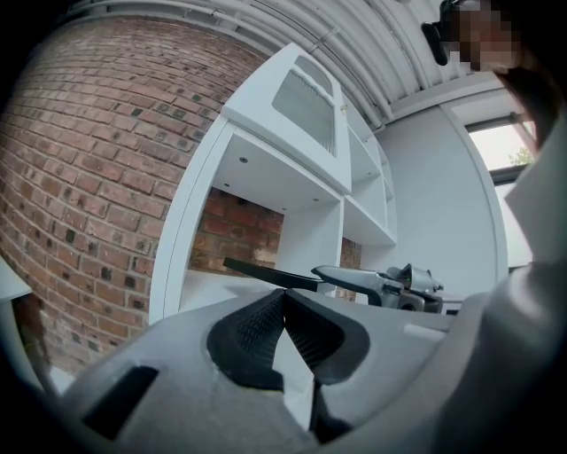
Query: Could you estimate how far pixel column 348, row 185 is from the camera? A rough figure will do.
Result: around 284 mm
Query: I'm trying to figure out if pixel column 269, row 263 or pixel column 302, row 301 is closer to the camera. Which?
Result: pixel column 302, row 301
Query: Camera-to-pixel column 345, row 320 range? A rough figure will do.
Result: around 58 mm
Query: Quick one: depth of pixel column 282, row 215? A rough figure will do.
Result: around 563 mm
